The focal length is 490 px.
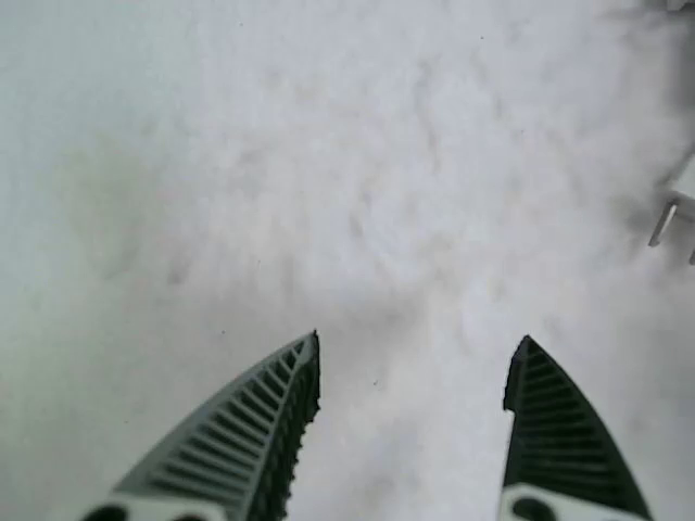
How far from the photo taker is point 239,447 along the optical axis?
0.088 metres

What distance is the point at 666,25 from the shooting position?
162 mm

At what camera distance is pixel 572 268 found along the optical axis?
157mm

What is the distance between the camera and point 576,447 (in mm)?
87

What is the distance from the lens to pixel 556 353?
15.5cm

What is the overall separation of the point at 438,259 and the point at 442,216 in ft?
0.049

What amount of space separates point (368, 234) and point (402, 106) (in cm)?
4.8

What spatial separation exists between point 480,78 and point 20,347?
200 mm

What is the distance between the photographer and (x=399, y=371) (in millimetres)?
162

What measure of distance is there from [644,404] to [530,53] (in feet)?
0.391

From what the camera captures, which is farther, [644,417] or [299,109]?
[299,109]

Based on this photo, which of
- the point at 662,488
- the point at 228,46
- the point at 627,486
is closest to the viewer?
the point at 627,486

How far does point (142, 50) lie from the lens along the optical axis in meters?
0.199

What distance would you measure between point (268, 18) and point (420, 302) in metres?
0.123

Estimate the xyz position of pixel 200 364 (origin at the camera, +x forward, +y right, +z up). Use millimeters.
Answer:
(176, -53, -37)

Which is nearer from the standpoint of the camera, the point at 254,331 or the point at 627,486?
the point at 627,486

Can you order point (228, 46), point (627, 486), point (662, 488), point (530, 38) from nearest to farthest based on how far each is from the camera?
point (627, 486), point (662, 488), point (530, 38), point (228, 46)

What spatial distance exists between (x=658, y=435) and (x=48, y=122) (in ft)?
0.818

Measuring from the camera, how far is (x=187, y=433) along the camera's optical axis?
88 mm

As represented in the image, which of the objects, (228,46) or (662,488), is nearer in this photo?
(662,488)

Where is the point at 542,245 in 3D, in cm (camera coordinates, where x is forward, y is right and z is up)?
(15.9, 6.3, 0.5)

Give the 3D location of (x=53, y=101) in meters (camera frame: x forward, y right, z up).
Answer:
(0.205, -0.122, 0.067)

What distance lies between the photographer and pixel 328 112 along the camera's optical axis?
18.0 cm
